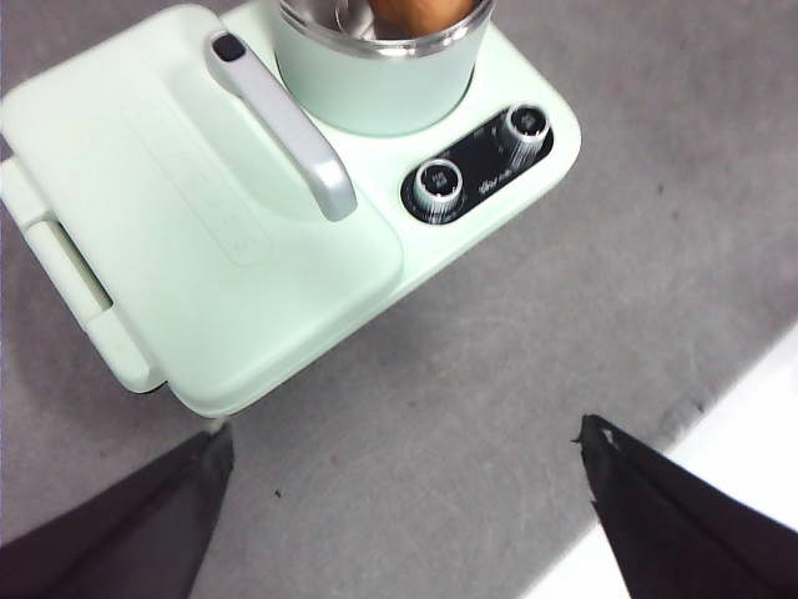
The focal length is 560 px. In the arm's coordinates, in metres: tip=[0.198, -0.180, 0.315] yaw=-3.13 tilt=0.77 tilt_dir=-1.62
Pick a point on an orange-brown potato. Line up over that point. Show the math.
Orange-brown potato: at (433, 19)
Where the gripper would land: (387, 511)
Gap right in the image ≈ 0.024 m
Gap up in the image ≈ 0.290 m
Image right, in the arm's axes = (cos(yaw), sin(yaw)) = (cos(-3.13), sin(-3.13)) = (-1.000, -0.012)
Image up, in the arm's axes = (-sin(yaw), cos(yaw)) = (0.012, -1.000)
Move = gap right · image right + gap up · image up = 0.024 · (-1.000, -0.012) + 0.290 · (0.012, -1.000) = (-0.021, -0.290) m
Goal = tip + move = (0.198, -0.180) + (-0.021, -0.290) = (0.177, -0.470) m
Distance to move = √((-0.021)² + (-0.290)²) = 0.291 m
Lined up before the move (within 0.02 m)? 0.291 ≥ 0.02, so no
